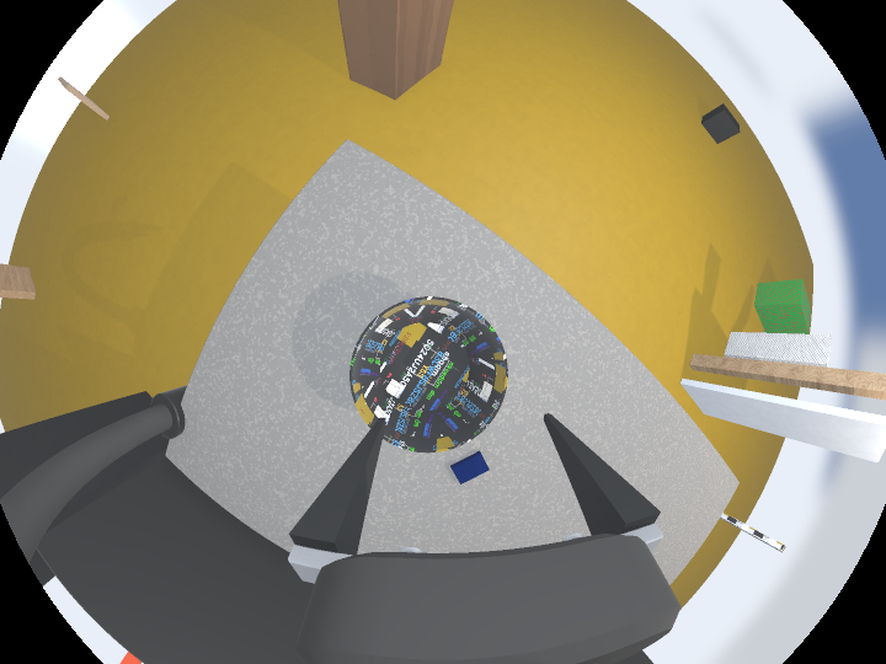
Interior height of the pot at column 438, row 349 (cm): 9.2 centimeters
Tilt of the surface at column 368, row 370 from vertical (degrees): 19°
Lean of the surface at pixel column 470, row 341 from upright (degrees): 22°
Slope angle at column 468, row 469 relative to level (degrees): 1°
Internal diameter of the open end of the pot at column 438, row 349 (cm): 19.1 centimeters
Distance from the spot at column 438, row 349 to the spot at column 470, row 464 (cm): 19.7 centimeters
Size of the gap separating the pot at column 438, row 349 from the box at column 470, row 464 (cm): 8.7 centimeters
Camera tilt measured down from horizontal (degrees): 82°
